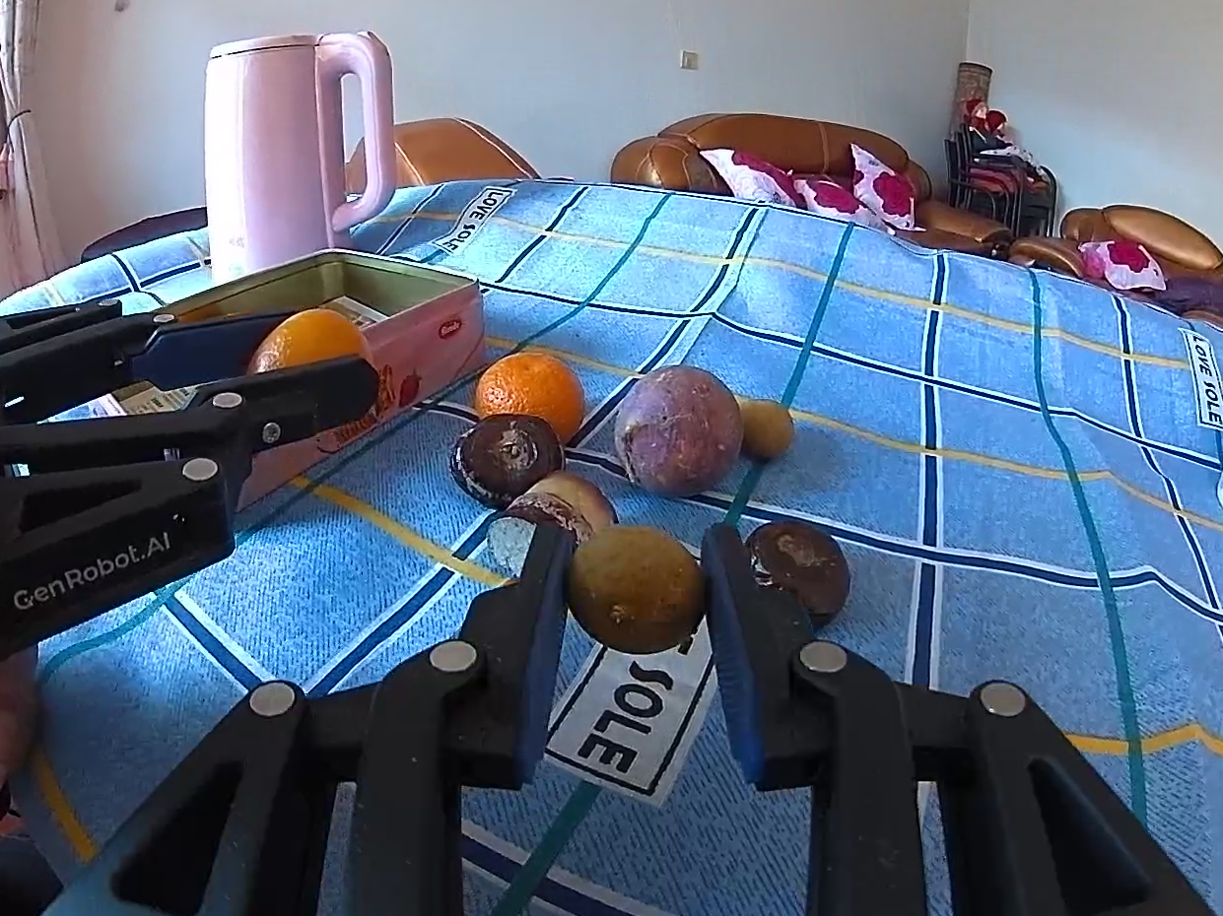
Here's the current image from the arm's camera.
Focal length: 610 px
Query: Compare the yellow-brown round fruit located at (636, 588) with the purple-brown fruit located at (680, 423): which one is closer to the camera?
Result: yellow-brown round fruit
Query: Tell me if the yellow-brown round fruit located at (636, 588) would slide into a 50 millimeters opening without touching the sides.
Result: yes
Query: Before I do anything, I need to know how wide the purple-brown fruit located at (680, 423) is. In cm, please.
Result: 4.7
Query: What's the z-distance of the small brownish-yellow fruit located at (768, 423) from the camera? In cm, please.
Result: 25.2
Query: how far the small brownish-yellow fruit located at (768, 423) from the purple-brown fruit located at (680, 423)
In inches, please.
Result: 2.3
